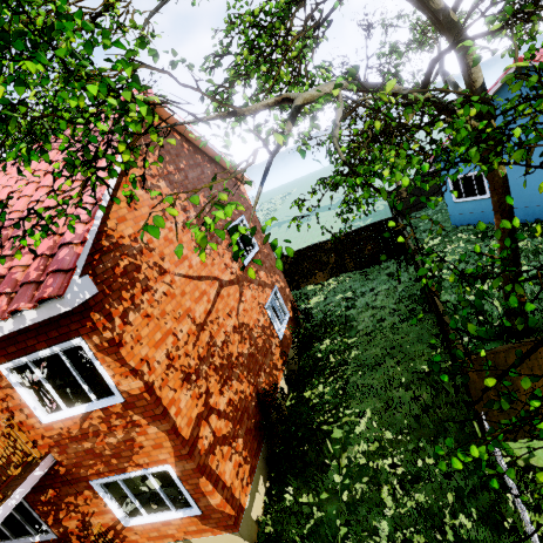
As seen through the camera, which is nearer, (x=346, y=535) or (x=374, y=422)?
(x=346, y=535)

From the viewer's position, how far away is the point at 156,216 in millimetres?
3155

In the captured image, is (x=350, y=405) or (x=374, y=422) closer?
(x=374, y=422)

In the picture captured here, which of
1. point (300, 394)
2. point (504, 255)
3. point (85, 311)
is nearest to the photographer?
point (504, 255)

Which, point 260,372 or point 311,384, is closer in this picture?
point 260,372

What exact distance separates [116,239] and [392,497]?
25.0ft

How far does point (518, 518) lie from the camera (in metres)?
6.07

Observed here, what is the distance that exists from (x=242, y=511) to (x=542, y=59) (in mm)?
18159

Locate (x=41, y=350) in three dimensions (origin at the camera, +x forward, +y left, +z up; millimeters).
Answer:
(6810, 3999, -1395)

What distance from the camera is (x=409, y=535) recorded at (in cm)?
679

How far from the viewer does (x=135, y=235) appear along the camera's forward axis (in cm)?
792

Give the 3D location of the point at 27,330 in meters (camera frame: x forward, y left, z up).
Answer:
(6.70, 4.16, -1.03)

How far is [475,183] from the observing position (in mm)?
18446

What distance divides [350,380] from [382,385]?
3.83 feet

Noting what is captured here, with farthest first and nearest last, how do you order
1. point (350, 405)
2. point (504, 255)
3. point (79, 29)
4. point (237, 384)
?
1. point (350, 405)
2. point (237, 384)
3. point (79, 29)
4. point (504, 255)

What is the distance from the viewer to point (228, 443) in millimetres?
8376

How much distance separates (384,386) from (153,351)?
683cm

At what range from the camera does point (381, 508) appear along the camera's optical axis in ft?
24.0

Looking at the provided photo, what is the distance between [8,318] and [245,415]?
18.7 ft

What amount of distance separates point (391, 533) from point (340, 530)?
1108 millimetres

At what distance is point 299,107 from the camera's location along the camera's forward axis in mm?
5583

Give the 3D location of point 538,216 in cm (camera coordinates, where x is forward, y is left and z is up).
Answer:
(1667, -1239, 253)

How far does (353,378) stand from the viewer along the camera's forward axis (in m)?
11.7
